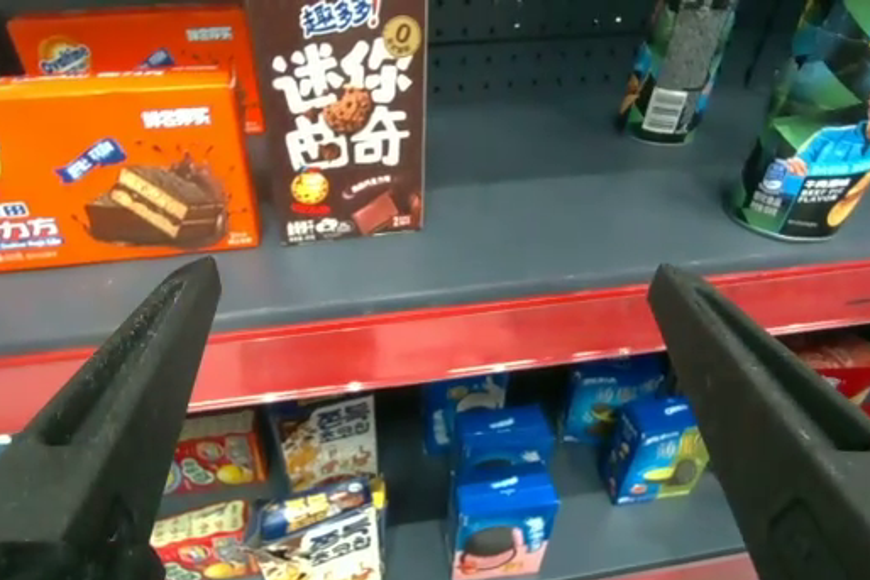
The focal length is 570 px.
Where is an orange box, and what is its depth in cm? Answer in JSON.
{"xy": [70, 169], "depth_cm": 29.6}
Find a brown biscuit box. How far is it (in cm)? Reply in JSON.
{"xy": [341, 49], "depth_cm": 28.5}
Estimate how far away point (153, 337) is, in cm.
9.8
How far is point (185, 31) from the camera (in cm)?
42.3
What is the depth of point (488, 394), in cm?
66.4
